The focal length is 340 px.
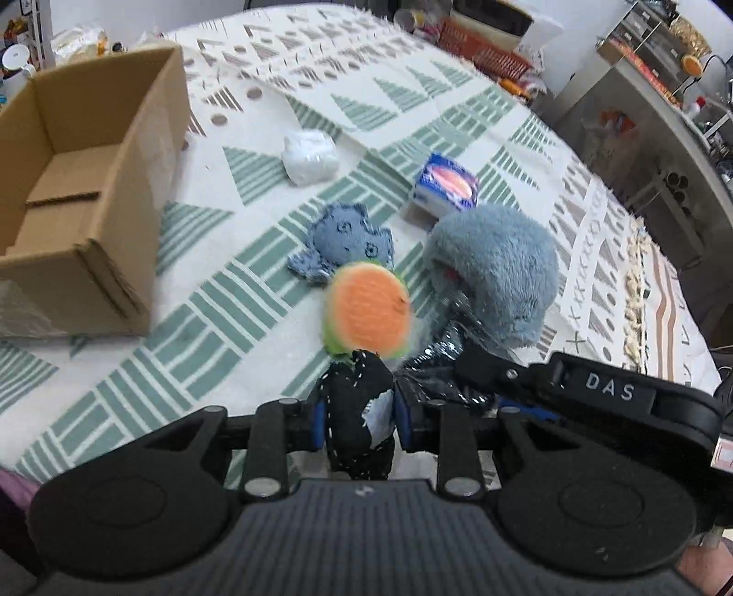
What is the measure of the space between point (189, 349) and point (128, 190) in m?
0.094

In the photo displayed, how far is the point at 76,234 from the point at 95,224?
0.133 meters

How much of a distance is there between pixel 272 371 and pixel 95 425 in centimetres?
10.9

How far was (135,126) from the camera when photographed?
4.80 inches

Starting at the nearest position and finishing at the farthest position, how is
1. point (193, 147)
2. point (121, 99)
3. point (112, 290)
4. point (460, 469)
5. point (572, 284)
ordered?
point (460, 469) < point (112, 290) < point (121, 99) < point (193, 147) < point (572, 284)

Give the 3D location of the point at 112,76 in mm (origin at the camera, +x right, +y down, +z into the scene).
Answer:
(-193, -176, 162)

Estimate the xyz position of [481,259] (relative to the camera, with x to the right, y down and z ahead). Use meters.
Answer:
(0.066, -0.026, 0.183)

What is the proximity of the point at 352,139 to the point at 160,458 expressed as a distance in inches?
10.79

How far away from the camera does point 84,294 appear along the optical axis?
11.1 cm

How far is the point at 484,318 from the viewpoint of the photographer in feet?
0.652

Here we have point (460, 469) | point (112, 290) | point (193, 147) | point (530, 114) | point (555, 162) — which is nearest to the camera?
point (460, 469)

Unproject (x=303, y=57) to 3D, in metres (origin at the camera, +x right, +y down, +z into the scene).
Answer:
(-0.076, -0.320, 0.350)

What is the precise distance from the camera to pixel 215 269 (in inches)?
7.95

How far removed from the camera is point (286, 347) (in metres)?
0.192

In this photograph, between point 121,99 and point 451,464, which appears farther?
point 121,99

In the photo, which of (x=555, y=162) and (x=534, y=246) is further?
(x=555, y=162)

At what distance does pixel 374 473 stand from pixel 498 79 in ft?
2.283

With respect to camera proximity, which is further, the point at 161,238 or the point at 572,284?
the point at 572,284

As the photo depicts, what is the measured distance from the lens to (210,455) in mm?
73

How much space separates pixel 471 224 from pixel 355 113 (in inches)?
8.36

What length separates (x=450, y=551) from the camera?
0.043 m

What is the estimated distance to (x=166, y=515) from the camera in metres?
0.045

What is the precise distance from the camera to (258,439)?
7.8 cm
